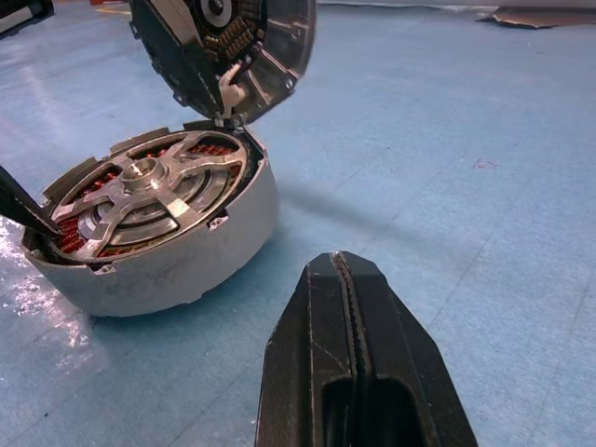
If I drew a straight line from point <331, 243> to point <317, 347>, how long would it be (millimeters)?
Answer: 104 millimetres
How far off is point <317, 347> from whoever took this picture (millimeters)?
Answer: 63 millimetres, roughly.
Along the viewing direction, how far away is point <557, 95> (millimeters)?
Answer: The depth is 271 millimetres.
